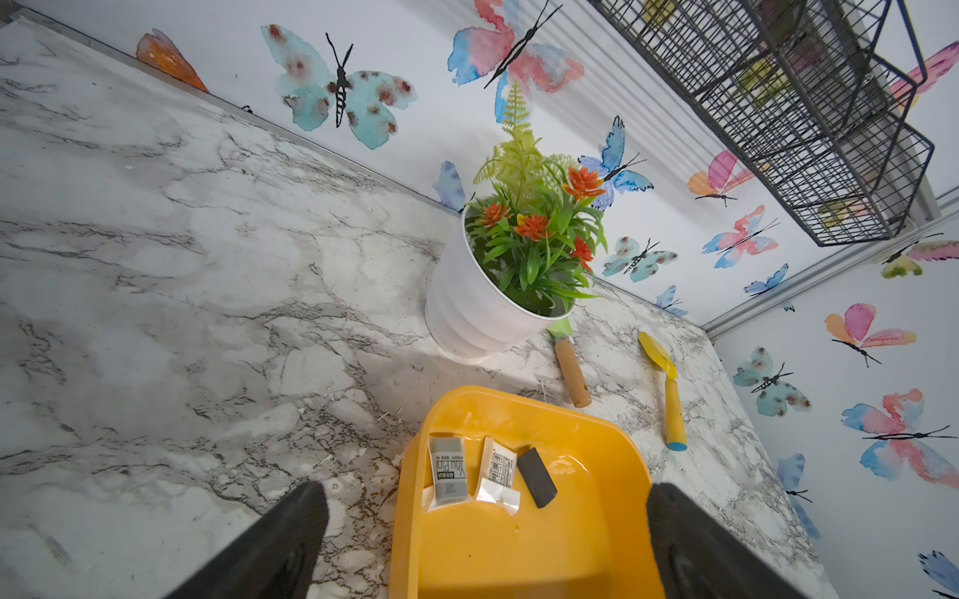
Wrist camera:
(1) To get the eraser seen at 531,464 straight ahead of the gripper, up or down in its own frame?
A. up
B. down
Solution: B.
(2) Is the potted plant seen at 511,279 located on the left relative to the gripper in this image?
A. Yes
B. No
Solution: B.
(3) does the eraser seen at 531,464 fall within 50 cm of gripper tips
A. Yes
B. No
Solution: A.
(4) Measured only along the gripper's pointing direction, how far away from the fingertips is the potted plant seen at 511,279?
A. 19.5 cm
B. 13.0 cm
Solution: A.
